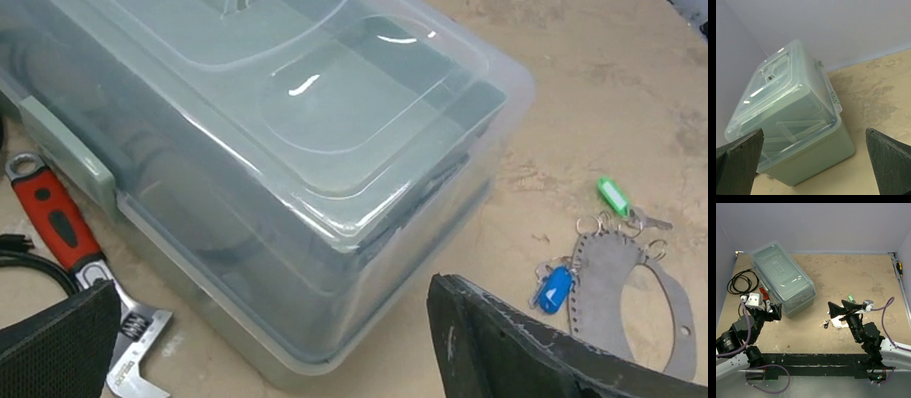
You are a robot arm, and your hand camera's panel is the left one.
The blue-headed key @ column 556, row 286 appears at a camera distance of 46.8 cm.
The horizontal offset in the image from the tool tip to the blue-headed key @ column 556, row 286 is 22.8 cm right.
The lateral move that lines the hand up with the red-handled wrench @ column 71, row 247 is 17.9 cm left.
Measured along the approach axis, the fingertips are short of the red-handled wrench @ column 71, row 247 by 16.4 cm.
